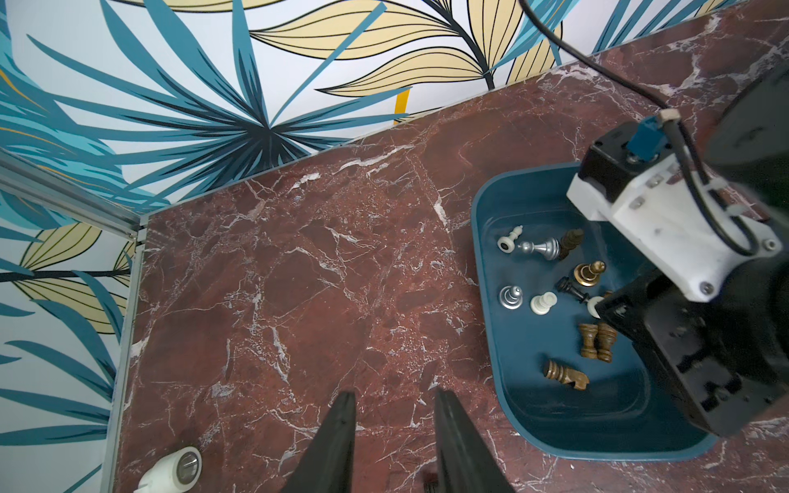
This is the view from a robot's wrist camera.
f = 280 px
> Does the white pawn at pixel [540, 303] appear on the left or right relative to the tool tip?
right
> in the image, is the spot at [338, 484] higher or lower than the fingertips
lower
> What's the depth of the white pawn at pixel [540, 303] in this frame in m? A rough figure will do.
0.29
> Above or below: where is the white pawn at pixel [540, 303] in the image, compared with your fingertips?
above
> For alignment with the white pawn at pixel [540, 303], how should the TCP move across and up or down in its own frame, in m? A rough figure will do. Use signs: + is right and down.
(0.15, 0.10)
